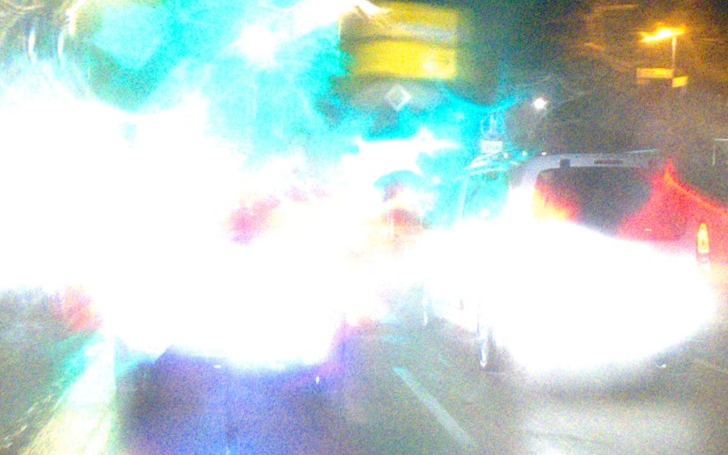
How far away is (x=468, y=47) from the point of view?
28.9 meters

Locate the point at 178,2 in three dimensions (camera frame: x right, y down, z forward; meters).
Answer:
(-11.95, -13.78, 73.35)

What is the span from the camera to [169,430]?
778 centimetres

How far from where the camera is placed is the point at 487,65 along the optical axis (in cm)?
3284

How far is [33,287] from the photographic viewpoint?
15312mm

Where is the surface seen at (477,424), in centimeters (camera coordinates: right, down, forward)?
(79, 131, 818)

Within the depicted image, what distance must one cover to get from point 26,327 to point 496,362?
177 inches

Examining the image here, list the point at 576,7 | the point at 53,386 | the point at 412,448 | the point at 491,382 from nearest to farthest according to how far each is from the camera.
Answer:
the point at 412,448 → the point at 53,386 → the point at 491,382 → the point at 576,7

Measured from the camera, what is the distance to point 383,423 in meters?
7.63

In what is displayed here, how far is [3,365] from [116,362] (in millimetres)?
1190

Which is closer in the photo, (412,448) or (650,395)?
(412,448)

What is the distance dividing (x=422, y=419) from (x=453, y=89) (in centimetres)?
2571

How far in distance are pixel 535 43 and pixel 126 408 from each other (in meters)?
22.5

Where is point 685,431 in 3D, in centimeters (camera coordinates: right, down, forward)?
(246, 148, 910)

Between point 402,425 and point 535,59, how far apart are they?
21929 millimetres

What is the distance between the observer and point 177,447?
7.84 meters

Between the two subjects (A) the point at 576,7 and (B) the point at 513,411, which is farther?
(A) the point at 576,7

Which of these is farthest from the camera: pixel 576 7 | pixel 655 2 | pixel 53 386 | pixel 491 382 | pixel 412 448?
pixel 655 2

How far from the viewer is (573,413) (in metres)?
8.82

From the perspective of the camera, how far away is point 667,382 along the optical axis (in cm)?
905

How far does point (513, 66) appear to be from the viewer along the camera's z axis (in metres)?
28.9

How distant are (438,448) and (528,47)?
22.8 m

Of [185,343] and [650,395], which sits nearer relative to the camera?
[185,343]
